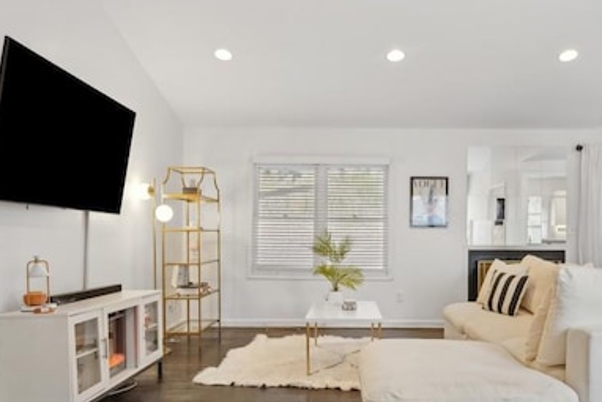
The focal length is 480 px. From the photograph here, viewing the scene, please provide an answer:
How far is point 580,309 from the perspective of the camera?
2.04m

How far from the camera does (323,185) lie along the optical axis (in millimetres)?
5727

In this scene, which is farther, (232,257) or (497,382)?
(232,257)

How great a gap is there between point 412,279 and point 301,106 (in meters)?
2.35

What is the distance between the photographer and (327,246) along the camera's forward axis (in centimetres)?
504

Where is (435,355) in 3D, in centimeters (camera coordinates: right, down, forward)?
(70, 80, 237)

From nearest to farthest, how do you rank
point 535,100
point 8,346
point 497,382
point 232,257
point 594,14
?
point 497,382 → point 8,346 → point 594,14 → point 535,100 → point 232,257

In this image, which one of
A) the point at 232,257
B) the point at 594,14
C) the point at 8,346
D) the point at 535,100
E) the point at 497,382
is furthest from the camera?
the point at 232,257

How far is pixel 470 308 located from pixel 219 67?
3235 mm

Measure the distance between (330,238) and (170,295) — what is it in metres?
1.80

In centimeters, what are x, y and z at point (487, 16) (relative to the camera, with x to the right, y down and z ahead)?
(151, -148, 382)

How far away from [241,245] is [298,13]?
2795mm

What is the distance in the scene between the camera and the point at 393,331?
525 cm

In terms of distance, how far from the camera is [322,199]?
571 cm

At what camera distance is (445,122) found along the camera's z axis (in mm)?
5456

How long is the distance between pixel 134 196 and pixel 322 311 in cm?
207

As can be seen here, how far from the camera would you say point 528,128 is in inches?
217

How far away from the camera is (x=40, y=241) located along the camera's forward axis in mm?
3322

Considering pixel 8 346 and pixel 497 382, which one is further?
pixel 8 346

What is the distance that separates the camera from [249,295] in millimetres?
5712

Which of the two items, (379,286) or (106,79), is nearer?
(106,79)

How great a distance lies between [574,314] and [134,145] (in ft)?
13.0

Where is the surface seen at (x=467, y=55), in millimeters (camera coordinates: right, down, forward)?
(1522, -1310, 4308)
